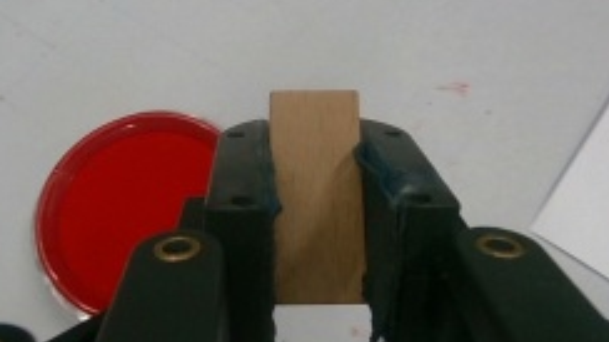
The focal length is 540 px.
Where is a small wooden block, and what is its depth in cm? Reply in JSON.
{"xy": [320, 250], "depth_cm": 10.1}
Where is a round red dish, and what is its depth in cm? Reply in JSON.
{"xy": [126, 178], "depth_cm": 18.6}
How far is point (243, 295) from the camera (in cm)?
8.4
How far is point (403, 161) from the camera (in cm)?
9.5
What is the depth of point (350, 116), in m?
0.104
